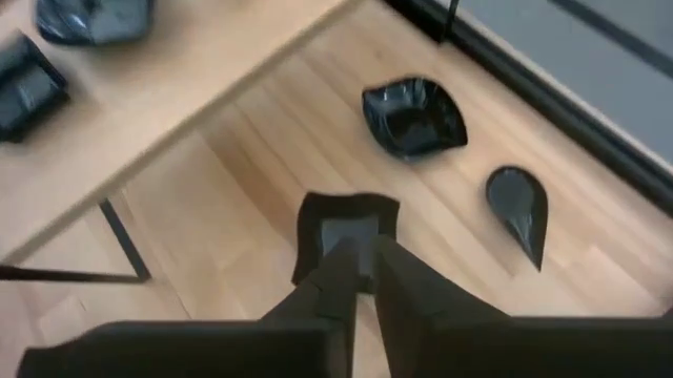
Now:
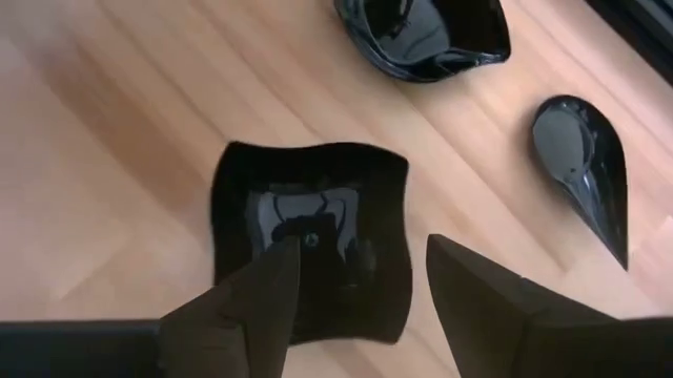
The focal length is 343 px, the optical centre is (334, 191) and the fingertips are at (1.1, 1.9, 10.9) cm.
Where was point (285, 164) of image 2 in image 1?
[336, 204]
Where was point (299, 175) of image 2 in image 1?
[343, 210]
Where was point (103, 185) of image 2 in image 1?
[245, 216]
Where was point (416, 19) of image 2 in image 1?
[417, 124]
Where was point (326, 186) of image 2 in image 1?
[358, 217]
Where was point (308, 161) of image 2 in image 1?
[349, 202]
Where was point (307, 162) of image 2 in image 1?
[348, 203]
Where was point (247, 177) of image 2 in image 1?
[317, 211]
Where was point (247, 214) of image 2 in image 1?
[316, 232]
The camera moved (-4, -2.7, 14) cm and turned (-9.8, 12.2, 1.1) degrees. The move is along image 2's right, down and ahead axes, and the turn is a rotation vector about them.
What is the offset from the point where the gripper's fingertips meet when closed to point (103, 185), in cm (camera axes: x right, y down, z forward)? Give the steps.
Match in image 1: (245, 216)
Lens distortion: small
Corrected for the turn = (245, 216) rotated by (9.8, -12.2, -1.1) degrees = (161, 159)
Shift in x = 161 − 103 = 58 px
Pixels from centre = 161 − 334 = -173 px
Depth = (focal length × move right − pixels from centre × move ahead) ÷ shift = (343 × (-4) − (-173) × 14) ÷ 58 = (-1372 − (-2422)) ÷ 58 = 1050 ÷ 58 = 18.1 cm
Right of the camera = (x − centre x) × depth ÷ focal length = (103 − 334) × 18.1 ÷ 343 = -12.2 cm
Down from the camera = (y − centre y) × depth ÷ focal length = (185 − 191) × 18.1 ÷ 343 = -0.3 cm
From the fingertips = (right, down, depth) − fingertips = (-12.2, -0.3, 18.1) − (1.1, 1.9, 10.9) = (-13.3, -2.2, 7.2) cm
Between the fingers? no
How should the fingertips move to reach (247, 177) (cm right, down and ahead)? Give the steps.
Match in image 1: (317, 211)
Lens distortion: small, but the parallax is too slight for a reliable depth
Estimated depth ≈ 17.7 cm
Right of the camera = (x − centre x) × depth ÷ focal length = (247 − 334) × 17.7 ÷ 343 = -4.5 cm
Down from the camera = (y − centre y) × depth ÷ focal length = (177 − 191) × 17.7 ÷ 343 = -0.7 cm
From the fingertips = (right, down, depth) − fingertips = (-4.5, -0.7, 17.7) − (1.1, 1.9, 10.9) = (-5.6, -2.6, 6.8) cm
Between the fingers? no
